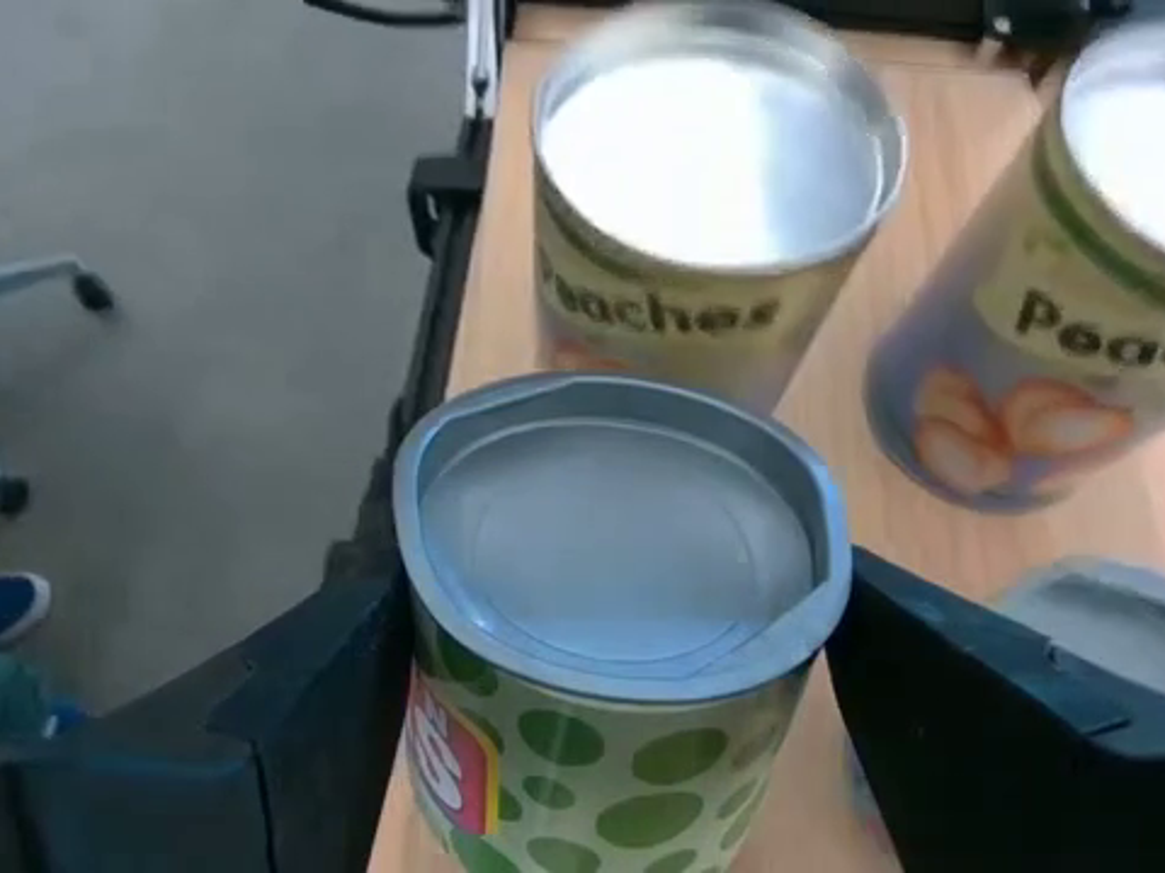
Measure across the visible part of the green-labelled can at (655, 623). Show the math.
Real size ≈ 4.8 cm
Edge pixels: (416, 623), (838, 623)
Apparent size = 838 - 416 = 422 px
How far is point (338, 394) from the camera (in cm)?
133.2
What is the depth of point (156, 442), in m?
1.292
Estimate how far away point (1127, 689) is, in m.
0.066
